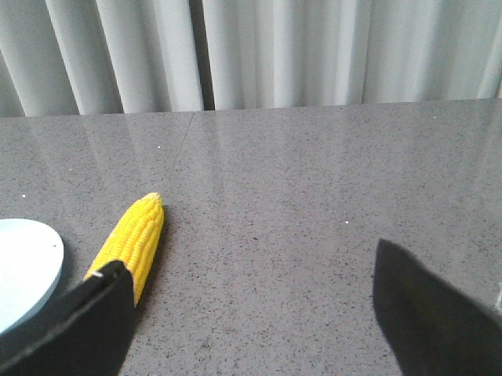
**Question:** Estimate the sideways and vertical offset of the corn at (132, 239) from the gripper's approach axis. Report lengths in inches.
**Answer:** 5 to the left; 5 down

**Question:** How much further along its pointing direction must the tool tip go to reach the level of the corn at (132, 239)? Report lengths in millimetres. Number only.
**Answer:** 231

